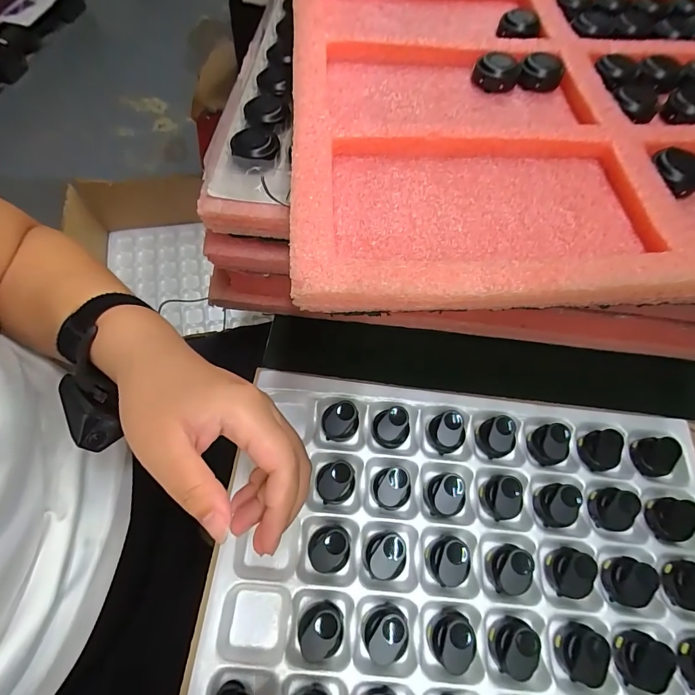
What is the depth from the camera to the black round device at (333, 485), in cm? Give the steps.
Edge pixels: (335, 461), (335, 503)
Real size across the view ≈ 3.1 cm
Size in the image = 503 − 461 = 42 px
Focal length ≈ 370 px
Depth = focal length × real size / size in the image = 370 × 3.1 / 42 = 27.3 cm
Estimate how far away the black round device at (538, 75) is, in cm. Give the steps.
Edge pixels: (519, 71), (564, 71)
Real size across the view ≈ 3.0 cm
Size in the image = 564 − 519 = 45 px
Depth = focal length × real size / size in the image = 370 × 3.0 / 45 = 24.7 cm
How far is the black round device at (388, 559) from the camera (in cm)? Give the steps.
Edge pixels: (385, 533), (385, 580)
Real size across the view ≈ 3.2 cm
Size in the image = 580 − 533 = 47 px
Depth = focal length × real size / size in the image = 370 × 3.2 / 47 = 25.2 cm
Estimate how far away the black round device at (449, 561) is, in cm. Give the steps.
Edge pixels: (449, 536), (449, 587)
Real size across the view ≈ 3.5 cm
Size in the image = 587 − 536 = 51 px
Depth = focal length × real size / size in the image = 370 × 3.5 / 51 = 25.4 cm
